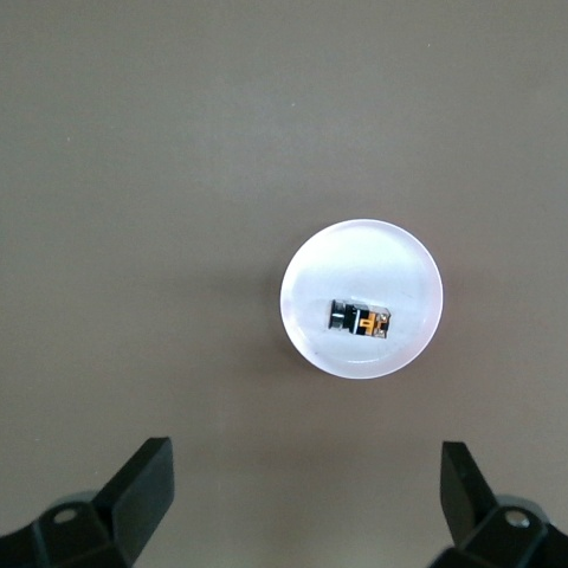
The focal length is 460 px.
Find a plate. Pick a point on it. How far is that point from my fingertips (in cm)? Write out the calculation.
Where the fingertips would meet: pixel (311, 452), depth ~ 16.4 cm
Plate: pixel (360, 263), depth ~ 52.6 cm
Forward = object depth - fingertip depth = 52.6 - 16.4 = 36.2 cm
Right of the fingertips ~ 3.3 cm
Down from the fingertips ~ -8.6 cm
Straight-line distance = sqrt(forward**2 + right**2 + down**2) = sqrt(36.2**2 + 3.3**2 + (-8.6)**2) = 37.4 cm
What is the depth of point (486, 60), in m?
0.502
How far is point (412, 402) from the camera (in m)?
0.566
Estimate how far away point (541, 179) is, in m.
0.529
